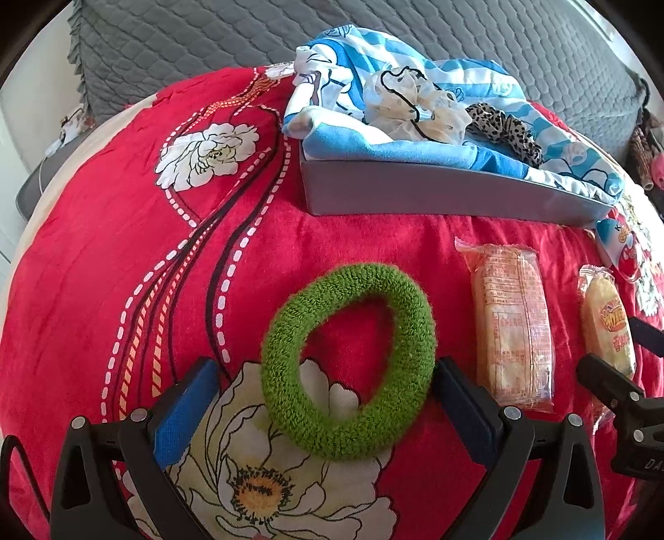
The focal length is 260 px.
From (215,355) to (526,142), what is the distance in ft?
0.949

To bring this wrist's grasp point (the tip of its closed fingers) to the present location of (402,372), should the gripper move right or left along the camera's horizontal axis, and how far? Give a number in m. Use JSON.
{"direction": "right", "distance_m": 0.029}

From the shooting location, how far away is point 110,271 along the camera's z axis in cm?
11.2

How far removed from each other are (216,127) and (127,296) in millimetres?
166

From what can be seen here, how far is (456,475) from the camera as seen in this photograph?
77mm

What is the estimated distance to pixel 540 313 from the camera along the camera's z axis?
3.60 inches

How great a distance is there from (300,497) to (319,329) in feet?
0.254

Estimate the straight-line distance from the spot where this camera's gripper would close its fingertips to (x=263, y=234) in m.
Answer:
0.072

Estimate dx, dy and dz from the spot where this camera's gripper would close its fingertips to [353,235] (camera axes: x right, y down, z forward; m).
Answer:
(0.014, -0.062, 0.010)

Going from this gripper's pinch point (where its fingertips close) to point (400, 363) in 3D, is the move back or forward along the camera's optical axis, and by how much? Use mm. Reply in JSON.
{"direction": "back", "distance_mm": 35}

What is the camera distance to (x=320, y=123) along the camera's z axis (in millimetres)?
99

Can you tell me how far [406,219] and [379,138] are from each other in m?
0.055

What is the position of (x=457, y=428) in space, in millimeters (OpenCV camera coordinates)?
(49, 54, 77)

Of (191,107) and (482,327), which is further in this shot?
(191,107)

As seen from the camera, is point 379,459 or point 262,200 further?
point 262,200

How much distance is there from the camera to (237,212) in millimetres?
140

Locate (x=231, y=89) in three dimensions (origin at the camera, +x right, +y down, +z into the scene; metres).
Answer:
(-0.124, -0.250, 0.241)

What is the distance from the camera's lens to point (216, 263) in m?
0.123

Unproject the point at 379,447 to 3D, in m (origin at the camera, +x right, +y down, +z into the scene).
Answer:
(0.018, 0.058, 0.077)

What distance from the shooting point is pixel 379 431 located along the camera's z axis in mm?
78

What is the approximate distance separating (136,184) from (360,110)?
0.221m

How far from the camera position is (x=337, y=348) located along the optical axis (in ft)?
0.353

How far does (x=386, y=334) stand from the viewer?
0.108 metres

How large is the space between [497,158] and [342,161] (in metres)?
0.096

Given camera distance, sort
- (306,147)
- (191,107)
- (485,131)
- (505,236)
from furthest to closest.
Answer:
1. (191,107)
2. (485,131)
3. (505,236)
4. (306,147)

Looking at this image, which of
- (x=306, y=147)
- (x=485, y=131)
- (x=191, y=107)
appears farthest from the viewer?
(x=191, y=107)

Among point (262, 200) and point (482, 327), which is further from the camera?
point (262, 200)
